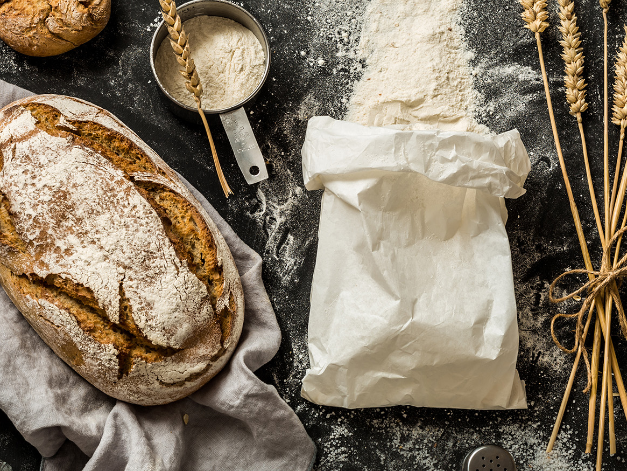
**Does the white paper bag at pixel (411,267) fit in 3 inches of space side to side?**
Nope.

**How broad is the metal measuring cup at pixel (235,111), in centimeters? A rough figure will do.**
Roughly 8 centimeters.

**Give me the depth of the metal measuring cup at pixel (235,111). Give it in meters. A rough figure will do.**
Roughly 0.46 meters from the viewpoint.

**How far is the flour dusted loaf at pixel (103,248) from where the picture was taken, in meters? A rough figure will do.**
The camera is 0.40 meters from the flour dusted loaf at pixel (103,248).

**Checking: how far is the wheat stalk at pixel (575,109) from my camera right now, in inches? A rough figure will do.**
It's about 19 inches away.

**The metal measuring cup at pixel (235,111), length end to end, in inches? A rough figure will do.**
My estimate is 6 inches.

